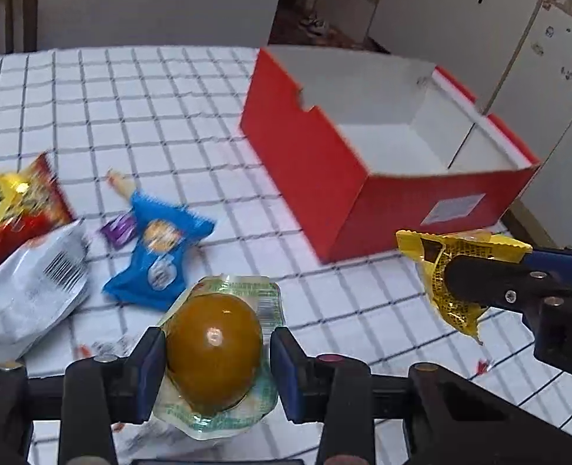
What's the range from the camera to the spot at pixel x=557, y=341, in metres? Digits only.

0.152

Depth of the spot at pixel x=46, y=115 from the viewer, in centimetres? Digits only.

41.6

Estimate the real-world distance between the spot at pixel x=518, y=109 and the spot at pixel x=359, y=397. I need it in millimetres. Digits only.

2118

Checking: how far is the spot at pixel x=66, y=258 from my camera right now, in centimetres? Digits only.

27.3

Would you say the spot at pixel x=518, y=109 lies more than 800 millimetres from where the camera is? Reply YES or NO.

YES

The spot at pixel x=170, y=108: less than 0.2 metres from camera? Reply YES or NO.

NO

